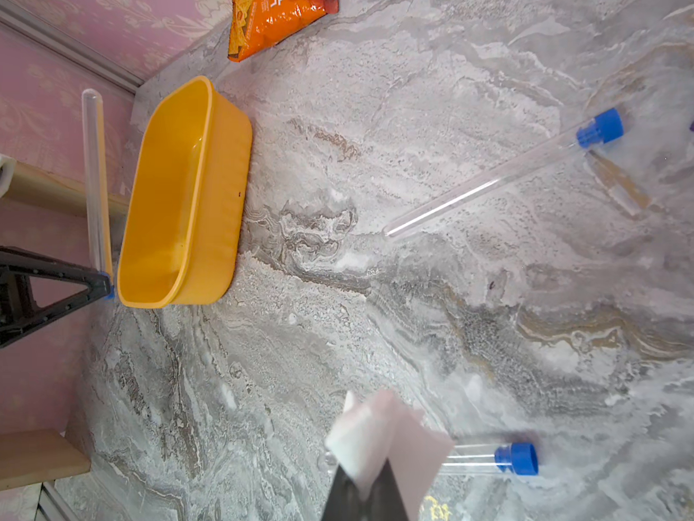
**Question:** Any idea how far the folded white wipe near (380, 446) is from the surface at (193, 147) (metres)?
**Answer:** 0.515 meters

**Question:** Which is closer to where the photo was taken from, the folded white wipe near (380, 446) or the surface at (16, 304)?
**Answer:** the folded white wipe near (380, 446)

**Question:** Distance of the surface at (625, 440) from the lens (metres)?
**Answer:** 0.172 meters

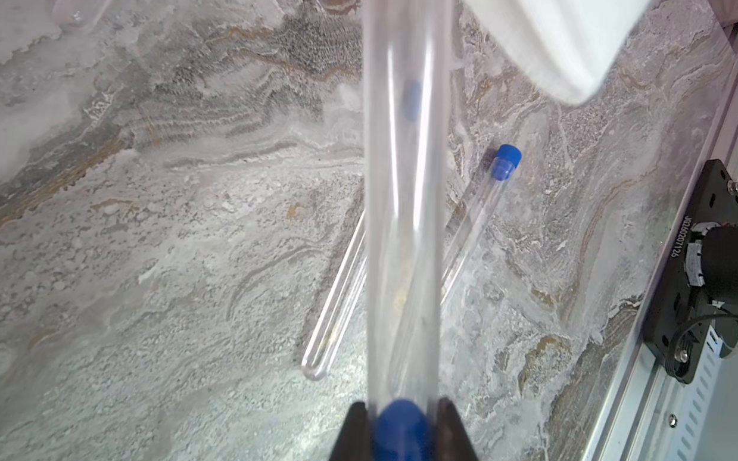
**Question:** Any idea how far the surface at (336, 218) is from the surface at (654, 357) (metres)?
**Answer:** 0.302 meters

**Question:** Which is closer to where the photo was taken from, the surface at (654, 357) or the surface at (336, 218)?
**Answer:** the surface at (336, 218)

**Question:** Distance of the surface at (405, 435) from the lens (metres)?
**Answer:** 0.087 meters

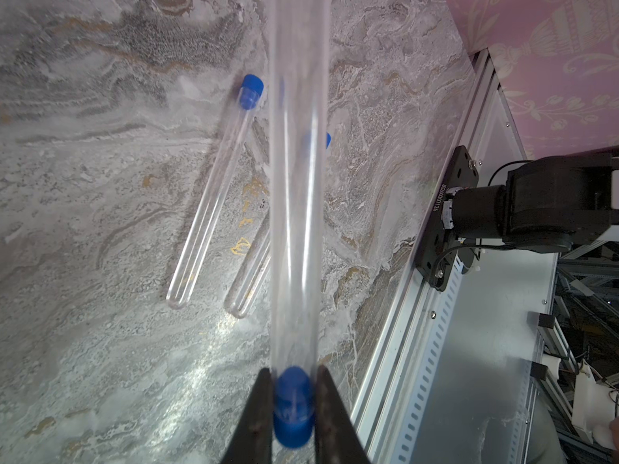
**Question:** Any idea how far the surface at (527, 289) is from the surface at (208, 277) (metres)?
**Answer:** 0.698 meters

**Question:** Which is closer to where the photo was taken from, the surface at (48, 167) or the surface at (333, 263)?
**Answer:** the surface at (48, 167)

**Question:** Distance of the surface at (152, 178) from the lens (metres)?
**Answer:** 0.162 meters

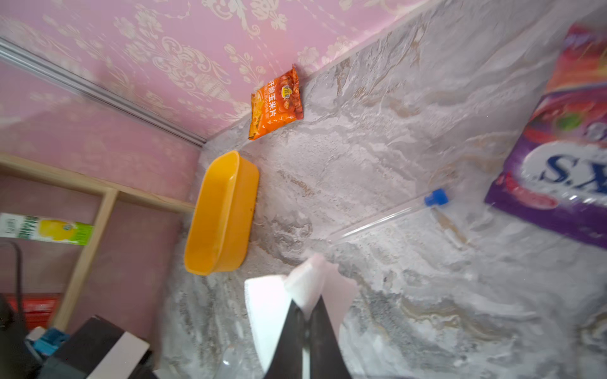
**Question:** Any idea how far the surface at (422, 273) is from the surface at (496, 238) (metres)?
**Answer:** 0.072 meters

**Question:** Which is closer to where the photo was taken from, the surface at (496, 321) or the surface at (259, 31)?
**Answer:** the surface at (496, 321)

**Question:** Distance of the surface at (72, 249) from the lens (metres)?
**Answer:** 0.585 meters

